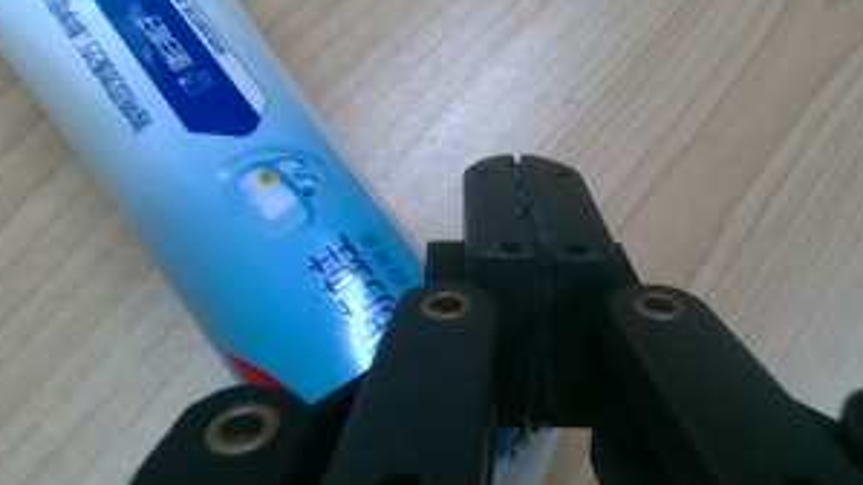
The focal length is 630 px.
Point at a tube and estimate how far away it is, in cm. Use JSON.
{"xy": [174, 140], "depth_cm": 10.1}
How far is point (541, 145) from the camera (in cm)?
14.4
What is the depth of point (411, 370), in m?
0.065
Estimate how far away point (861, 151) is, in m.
0.153
